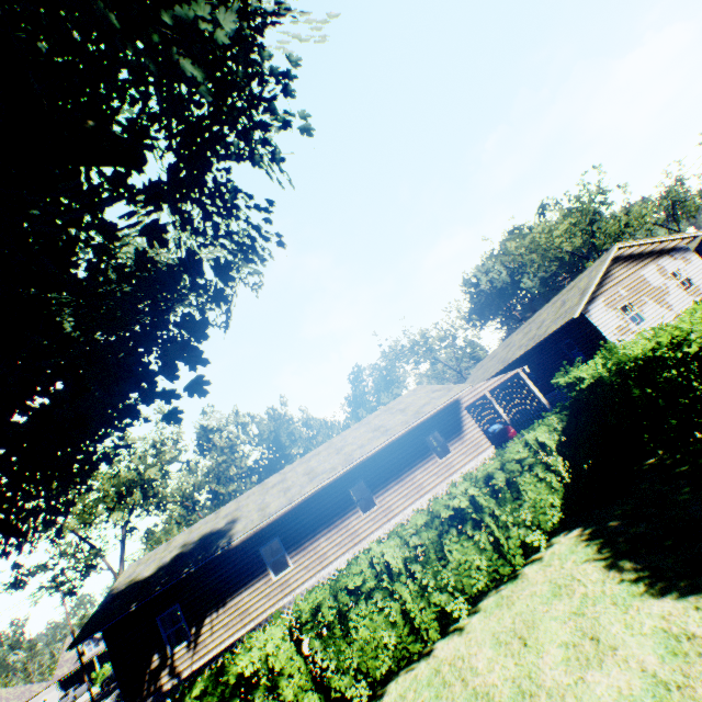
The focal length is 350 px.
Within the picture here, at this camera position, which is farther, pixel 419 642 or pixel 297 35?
pixel 297 35

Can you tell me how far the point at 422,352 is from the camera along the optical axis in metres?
65.9

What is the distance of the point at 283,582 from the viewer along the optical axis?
1645 cm

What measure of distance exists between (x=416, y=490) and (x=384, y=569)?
36.8ft

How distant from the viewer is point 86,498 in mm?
24391

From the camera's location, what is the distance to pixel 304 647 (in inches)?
488

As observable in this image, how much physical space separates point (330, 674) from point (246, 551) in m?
11.3

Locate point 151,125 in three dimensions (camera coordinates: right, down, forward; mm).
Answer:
(-4471, -5062, 7883)

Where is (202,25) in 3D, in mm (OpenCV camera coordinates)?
(-1948, -4264, 4602)

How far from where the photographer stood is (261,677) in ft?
23.1

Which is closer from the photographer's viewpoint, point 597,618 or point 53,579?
point 597,618

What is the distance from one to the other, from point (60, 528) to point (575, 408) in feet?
59.1

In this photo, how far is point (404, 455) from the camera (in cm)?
1914

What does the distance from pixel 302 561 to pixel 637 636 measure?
48.9ft

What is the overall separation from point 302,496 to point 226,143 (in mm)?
14860

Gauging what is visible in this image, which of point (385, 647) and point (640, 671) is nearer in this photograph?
point (640, 671)

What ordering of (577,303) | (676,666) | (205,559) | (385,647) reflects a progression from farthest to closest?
(577,303)
(205,559)
(385,647)
(676,666)

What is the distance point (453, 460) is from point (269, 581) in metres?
11.0

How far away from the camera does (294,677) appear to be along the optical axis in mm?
7734

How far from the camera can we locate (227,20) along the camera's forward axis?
4.49m

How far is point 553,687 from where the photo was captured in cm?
494

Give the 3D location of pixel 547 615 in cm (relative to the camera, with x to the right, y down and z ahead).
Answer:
(355, 477, 632)

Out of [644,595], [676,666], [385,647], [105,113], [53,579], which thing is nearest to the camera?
[676,666]
